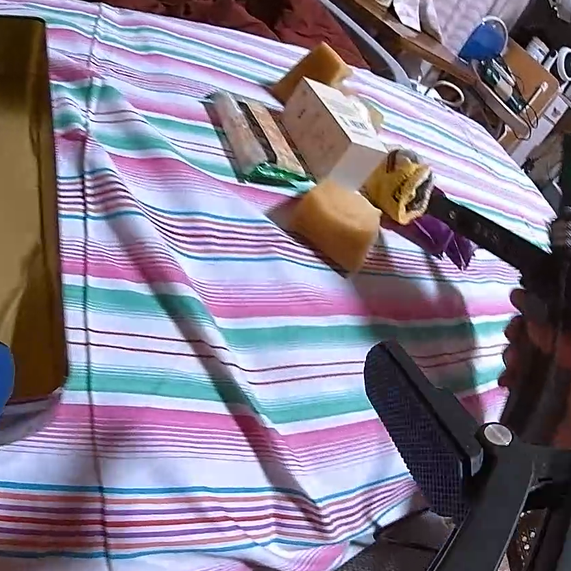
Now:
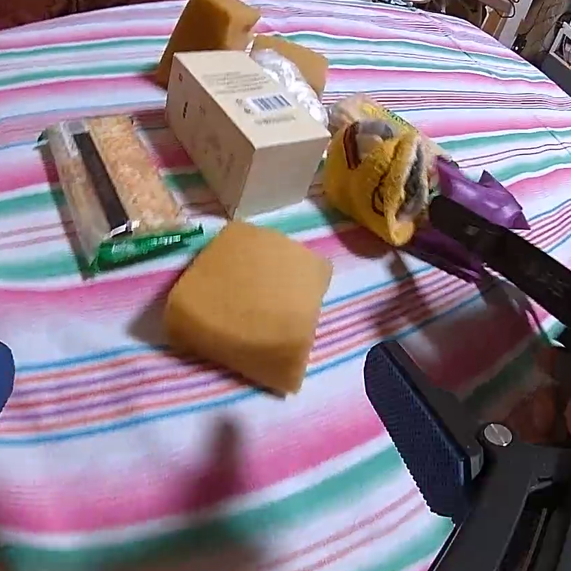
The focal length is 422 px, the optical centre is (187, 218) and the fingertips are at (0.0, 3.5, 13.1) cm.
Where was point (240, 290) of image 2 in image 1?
[340, 204]
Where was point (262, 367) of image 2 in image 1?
[345, 248]
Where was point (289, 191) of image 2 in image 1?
[353, 178]
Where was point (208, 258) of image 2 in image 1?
[321, 188]
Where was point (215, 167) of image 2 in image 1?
[315, 151]
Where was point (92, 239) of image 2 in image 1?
[250, 161]
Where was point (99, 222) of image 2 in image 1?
[257, 152]
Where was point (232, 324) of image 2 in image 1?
[340, 217]
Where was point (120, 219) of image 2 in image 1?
[271, 154]
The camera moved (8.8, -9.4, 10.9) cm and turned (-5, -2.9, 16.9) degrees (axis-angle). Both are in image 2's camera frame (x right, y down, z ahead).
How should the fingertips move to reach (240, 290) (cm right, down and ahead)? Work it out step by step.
In image 1: (340, 204)
Lens distortion: small
Without the rotation = (340, 204) rotated by (5, 2.9, -16.9) degrees = (350, 118)
Parallax in y = 118 - 290 = -172 px
Pixels from centre = 118 - 218 = -100 px
Depth = (focal length × move down - pixels from centre × move ahead) / parallax = (422 × (-9.4) - (-100) × 10.9) / (-172) = (-3966.8 - (-1090)) / (-172) = -2876.8 / (-172) = 16.7 cm
Right of the camera = (x - centre x) × depth / focal length = (240 - 187) × 16.7 / 422 = 2.1 cm
Down from the camera = (y - centre y) × depth / focal length = (290 - 218) × 16.7 / 422 = 2.8 cm
From the fingertips = (right, down, depth) - fingertips = (2.1, 2.8, 16.7) - (0.0, 3.5, 13.1) = (2.1, -0.7, 3.6) cm
Is that point where the fingertips would close? no
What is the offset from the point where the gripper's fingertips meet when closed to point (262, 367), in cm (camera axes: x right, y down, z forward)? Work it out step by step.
In image 1: (345, 248)
Lens distortion: small
Without the rotation = (345, 248) rotated by (5, 2.9, -16.9) degrees = (366, 160)
Parallax in y = 160 - 367 = -207 px
Pixels from centre = 160 - 218 = -58 px
Depth = (focal length × move down - pixels from centre × move ahead) / parallax = (422 × (-9.4) - (-58) × 10.9) / (-207) = (-3966.8 - (-632.2)) / (-207) = -3334.6 / (-207) = 16.1 cm
Right of the camera ≈ 3.1 cm
Down from the camera ≈ 6.0 cm
From the fingertips = (right, down, depth) - fingertips = (3.1, 6.0, 16.1) - (0.0, 3.5, 13.1) = (3.1, 2.5, 3.0) cm
Is that point where the fingertips would close? no
